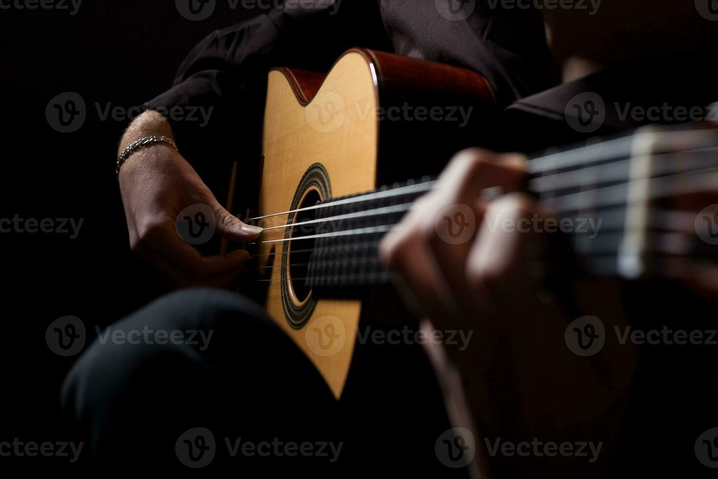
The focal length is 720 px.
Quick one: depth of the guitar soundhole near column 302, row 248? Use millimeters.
611
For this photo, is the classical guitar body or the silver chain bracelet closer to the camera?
classical guitar body
